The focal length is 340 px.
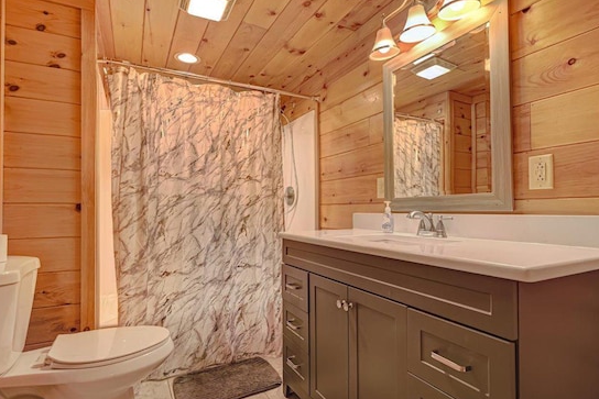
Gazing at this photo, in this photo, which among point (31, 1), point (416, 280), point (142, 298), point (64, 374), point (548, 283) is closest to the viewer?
point (548, 283)

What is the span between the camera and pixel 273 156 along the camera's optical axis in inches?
98.0

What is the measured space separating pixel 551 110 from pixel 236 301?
2027 mm

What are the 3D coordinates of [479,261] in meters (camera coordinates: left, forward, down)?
(-0.44, 0.82, 0.15)

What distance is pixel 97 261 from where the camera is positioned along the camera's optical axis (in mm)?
1748

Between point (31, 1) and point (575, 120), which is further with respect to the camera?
point (31, 1)

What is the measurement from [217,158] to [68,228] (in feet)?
3.11

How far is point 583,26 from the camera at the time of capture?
1.08m

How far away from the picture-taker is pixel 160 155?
2.13 m

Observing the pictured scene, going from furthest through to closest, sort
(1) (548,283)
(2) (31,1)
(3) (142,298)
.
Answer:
1. (3) (142,298)
2. (2) (31,1)
3. (1) (548,283)

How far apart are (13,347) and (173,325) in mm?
933

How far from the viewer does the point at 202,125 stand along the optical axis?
226cm

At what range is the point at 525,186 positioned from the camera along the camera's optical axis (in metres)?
1.23

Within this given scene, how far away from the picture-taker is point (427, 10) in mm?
1604

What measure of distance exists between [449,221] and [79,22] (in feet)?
6.73

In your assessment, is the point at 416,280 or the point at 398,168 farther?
the point at 398,168

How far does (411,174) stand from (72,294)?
1813 mm

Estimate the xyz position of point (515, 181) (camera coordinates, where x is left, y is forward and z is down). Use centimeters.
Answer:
(-81, 126, -7)

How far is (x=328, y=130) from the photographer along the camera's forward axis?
250 cm

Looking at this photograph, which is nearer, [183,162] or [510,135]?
[510,135]

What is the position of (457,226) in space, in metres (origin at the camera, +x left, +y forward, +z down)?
(-0.69, 1.47, 0.12)

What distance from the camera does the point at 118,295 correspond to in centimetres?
201

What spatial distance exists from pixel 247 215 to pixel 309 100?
1046 millimetres
